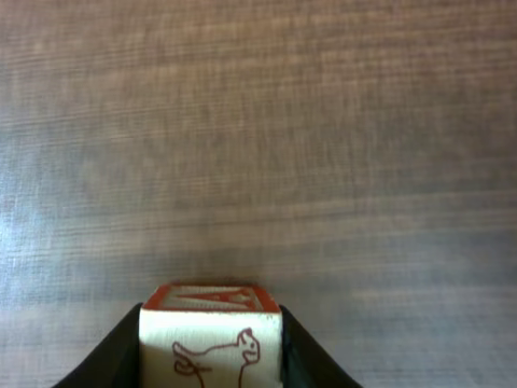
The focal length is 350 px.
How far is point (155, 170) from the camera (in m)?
0.103
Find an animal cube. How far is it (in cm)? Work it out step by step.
Position in the image: (210, 324)
Endpoints: (139, 336), (280, 336)
Span in pixels = 280 - 139 = 141 px
True span ≈ 3.0 cm
Depth = focal length × true span / span in pixels = 350 × 3.0 / 141 = 7.4 cm
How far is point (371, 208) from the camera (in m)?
0.100
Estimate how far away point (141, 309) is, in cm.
7.4
